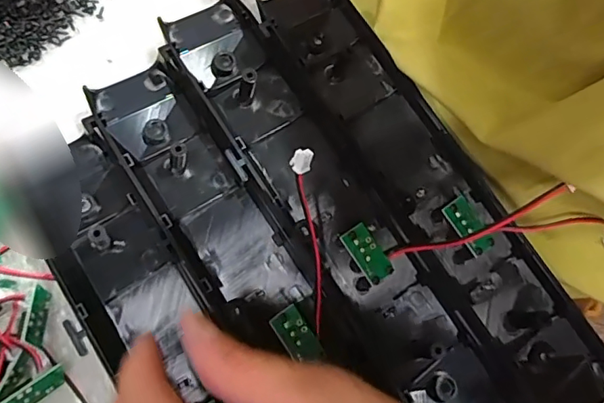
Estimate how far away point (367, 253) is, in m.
0.255
